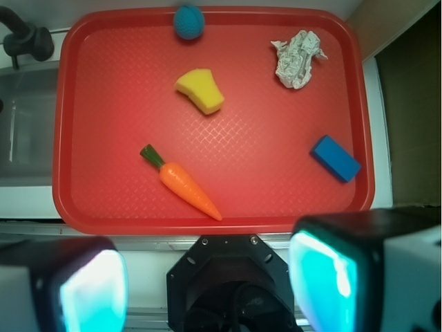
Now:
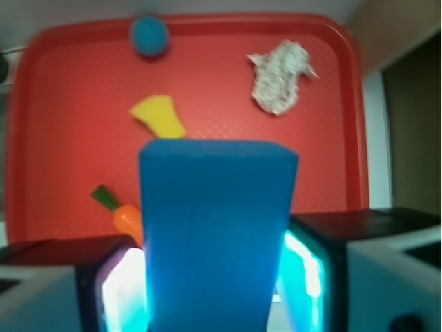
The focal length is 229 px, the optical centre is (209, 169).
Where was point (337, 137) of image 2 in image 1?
[344, 109]
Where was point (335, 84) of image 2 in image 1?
[340, 67]
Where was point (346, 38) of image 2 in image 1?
[348, 30]
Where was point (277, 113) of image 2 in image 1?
[296, 88]
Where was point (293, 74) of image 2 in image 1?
[310, 55]
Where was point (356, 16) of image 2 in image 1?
[355, 14]
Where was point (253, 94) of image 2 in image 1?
[276, 72]
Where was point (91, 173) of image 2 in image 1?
[136, 138]
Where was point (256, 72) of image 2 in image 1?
[278, 55]
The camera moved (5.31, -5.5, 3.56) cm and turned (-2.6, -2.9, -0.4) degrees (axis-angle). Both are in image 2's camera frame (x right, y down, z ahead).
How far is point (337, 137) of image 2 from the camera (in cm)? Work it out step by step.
Match in image 1: (344, 109)
Lens distortion: small
With the camera's turn undone = (344, 109) rotated by (2.6, 2.9, 0.4) degrees = (363, 97)
Shift in y = 97 - 137 = -40 px
Pixels from centre = 97 - 169 = -72 px
Depth = (focal length × move down - pixels from centre × move ahead) / shift = (229 × (-5.5) - (-72) × 3.56) / (-40) = (-1259.5 - (-256.32)) / (-40) = -1003.18 / (-40) = 25.1 cm
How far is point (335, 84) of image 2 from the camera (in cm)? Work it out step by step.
Match in image 1: (340, 67)
Lens distortion: too large to triangulate
Depth by eye ≈ 24.2 cm
